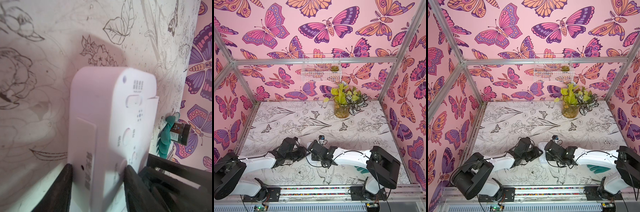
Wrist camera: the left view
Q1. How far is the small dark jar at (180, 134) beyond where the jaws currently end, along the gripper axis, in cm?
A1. 24.3 cm more.

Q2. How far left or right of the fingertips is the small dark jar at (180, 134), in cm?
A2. It's 26.9 cm to the right.

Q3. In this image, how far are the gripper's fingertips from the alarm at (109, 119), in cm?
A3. It measures 5.0 cm.

